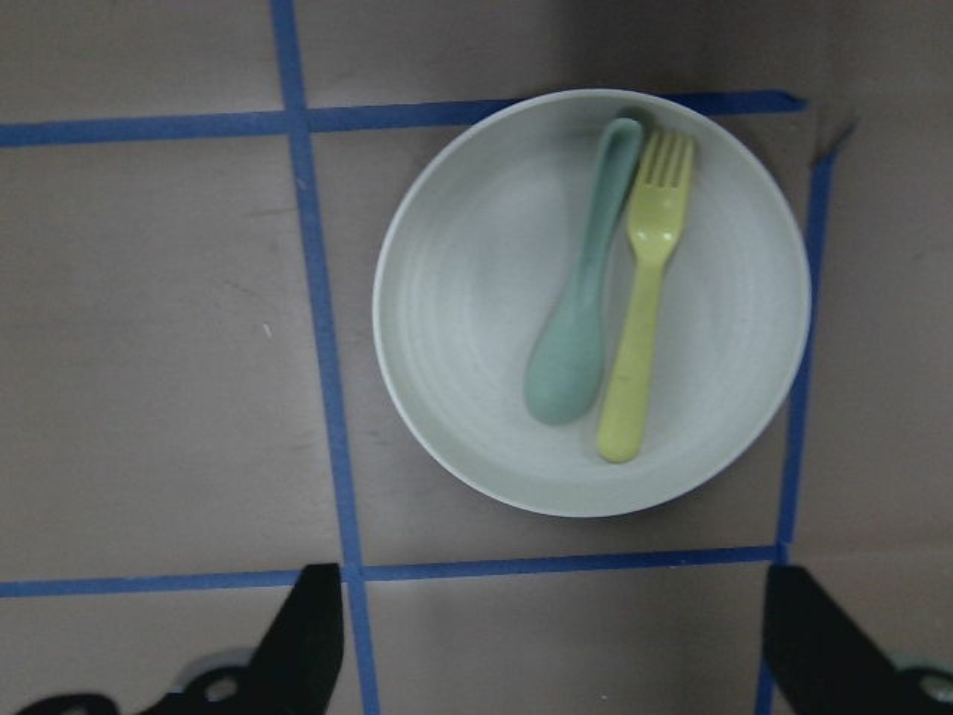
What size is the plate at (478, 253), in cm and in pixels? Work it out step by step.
Actual size ≈ 20.3 cm
Edge pixels: (374, 303), (809, 303)
Size in the image = 809 − 374 = 435 px
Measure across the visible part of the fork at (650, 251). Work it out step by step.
Actual size ≈ 16.5 cm
Edge pixels: (619, 462), (669, 129)
Size in the image = √((669 − 619)² + (462 − 129)²) = 337 px
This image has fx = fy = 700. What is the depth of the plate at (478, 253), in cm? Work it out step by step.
Distance from the camera = focal length × actual size ÷ size in the image = 700 × 20.3 ÷ 435 = 32.7 cm
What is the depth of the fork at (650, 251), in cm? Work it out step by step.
Distance from the camera = focal length × actual size ÷ size in the image = 700 × 16.5 ÷ 337 = 34.3 cm
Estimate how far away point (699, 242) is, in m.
0.339
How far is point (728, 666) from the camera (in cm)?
42.9
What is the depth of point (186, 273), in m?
0.336
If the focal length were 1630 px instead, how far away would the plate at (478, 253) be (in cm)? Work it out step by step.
Distance from the camera = focal length × actual size ÷ size in the image = 1630 × 20.3 ÷ 435 = 76.1 cm
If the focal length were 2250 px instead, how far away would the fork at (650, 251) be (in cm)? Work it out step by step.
Distance from the camera = focal length × actual size ÷ size in the image = 2250 × 16.5 ÷ 337 = 110.2 cm
